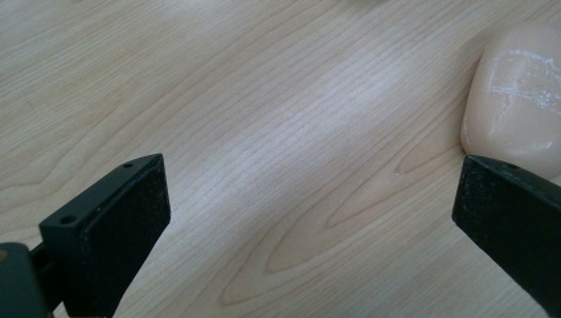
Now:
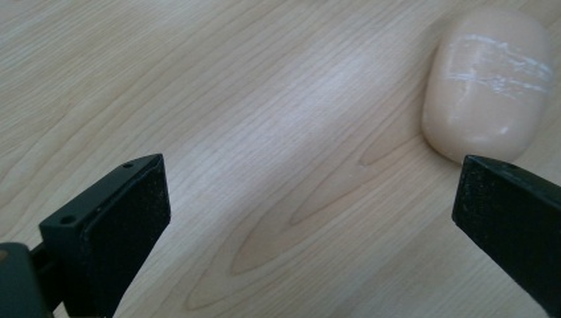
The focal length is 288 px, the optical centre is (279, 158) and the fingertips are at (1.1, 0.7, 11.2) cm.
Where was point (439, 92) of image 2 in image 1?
[481, 104]
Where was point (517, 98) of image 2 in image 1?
out of view
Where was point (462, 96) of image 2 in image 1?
[505, 109]
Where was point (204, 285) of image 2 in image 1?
[239, 281]
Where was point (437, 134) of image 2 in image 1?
[477, 146]
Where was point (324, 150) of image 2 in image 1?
[362, 156]
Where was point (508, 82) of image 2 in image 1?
[554, 98]
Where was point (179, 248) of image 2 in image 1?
[216, 244]
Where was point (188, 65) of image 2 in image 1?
[232, 68]
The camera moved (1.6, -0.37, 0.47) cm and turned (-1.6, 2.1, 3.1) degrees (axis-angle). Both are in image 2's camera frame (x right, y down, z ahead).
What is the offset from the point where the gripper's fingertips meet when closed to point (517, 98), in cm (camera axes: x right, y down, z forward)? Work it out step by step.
Match in image 1: out of view, so can't triangulate
Depth by eye: about 13.6 cm
Right of the camera: about 11.4 cm
Down from the camera: about -2.9 cm
Offset = (right, down, depth) - fingertips = (11.4, -2.9, 13.6) - (1.1, 0.7, 11.2) = (10.3, -3.6, 2.4) cm
Between the fingers? no
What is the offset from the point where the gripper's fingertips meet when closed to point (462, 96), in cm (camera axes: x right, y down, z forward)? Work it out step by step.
Match in image 1: (505, 109)
Lens distortion: small
Corrected for the turn = (505, 109) rotated by (1.6, -2.1, -3.1) degrees = (487, 91)
Shift in x = 487 - 462 = 25 px
Pixels from centre = 487 - 279 = 208 px
Depth = (focal length * move right - pixels from centre * move ahead) / shift = (288 * 1.6 - 208 * 0.47) / 25 = (460.8 - 97.76) / 25 = 363.04 / 25 = 14.5 cm
Right of the camera: about 9.4 cm
Down from the camera: about -3.2 cm
Offset = (right, down, depth) - fingertips = (9.4, -3.2, 14.5) - (1.1, 0.7, 11.2) = (8.3, -3.9, 3.3) cm
Between the fingers? no
